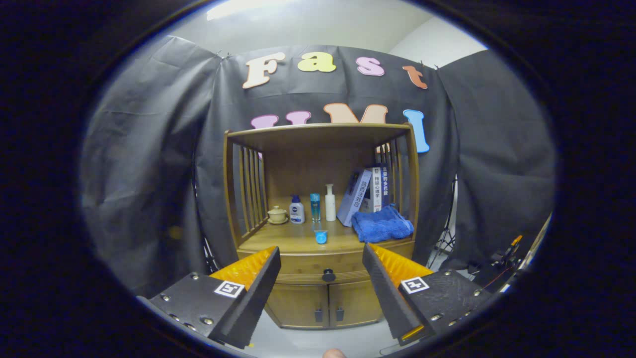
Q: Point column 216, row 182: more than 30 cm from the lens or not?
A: Yes
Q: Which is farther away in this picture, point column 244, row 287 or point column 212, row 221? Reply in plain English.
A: Of point column 244, row 287 and point column 212, row 221, the more distant from the viewpoint is point column 212, row 221.
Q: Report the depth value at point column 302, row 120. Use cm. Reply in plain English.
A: The distance from the camera to point column 302, row 120 is 59.4 cm.
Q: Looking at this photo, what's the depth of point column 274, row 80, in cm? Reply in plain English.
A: From where the picture was taken, point column 274, row 80 is about 58.8 cm away.
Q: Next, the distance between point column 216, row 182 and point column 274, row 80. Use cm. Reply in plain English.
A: Point column 216, row 182 and point column 274, row 80 sit about 60.6 cm from each other.
